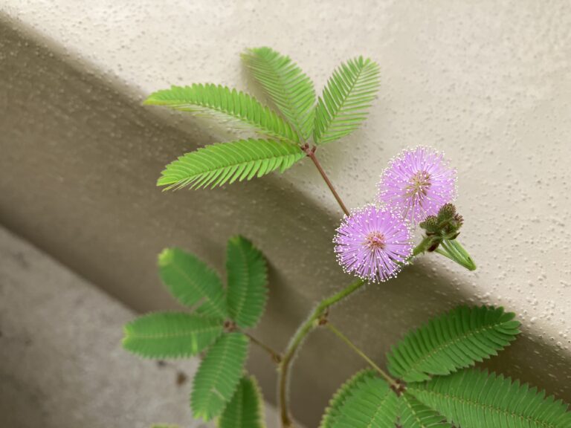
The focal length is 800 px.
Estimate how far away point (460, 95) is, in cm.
22.3
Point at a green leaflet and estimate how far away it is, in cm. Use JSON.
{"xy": [224, 107], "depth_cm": 20.5}
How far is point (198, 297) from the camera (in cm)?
25.6
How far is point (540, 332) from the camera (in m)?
0.20
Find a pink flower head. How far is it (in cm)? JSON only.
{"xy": [373, 244], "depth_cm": 18.5}
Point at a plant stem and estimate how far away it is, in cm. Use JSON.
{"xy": [308, 330], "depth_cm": 23.2}
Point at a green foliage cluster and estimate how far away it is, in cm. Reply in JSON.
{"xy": [265, 119], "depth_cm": 20.4}
